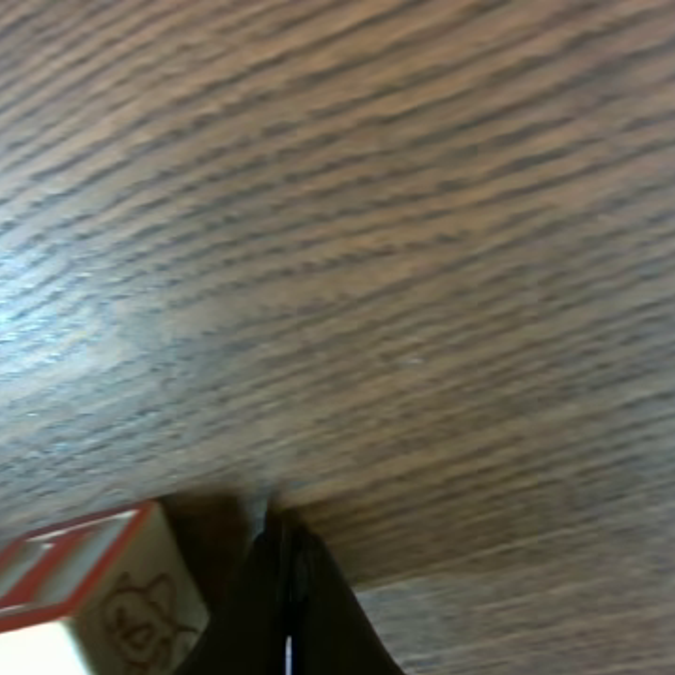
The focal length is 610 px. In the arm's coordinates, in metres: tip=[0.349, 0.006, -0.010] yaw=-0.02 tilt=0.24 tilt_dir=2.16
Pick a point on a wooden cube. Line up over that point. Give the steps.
Wooden cube: pixel (81, 608)
Spot straight below the gripper: (292, 549)
Gap right in the picture: about -0.023 m
Gap up in the picture: about 0.006 m (measured parallel to the ground, though from here the point appears below the landing spot)
Picture right, in the arm's axes = (cos(yaw), sin(yaw)) = (cos(-0.02), sin(-0.02)) = (1.000, -0.020)
Picture up, in the arm's axes = (-sin(yaw), cos(yaw)) = (0.020, 1.000)
Move = gap right * picture right + gap up * picture up = -0.023 * (1.000, -0.020) + 0.006 * (0.020, 1.000) = (-0.023, 0.006) m
Target = tip + move = (0.349, 0.006) + (-0.023, 0.006) = (0.326, 0.012) m
Distance to move = sqrt((-0.023)^2 + 0.006^2) = 0.024 m
Already lined up (within 0.02 m)? 0.024 >= 0.02, so no
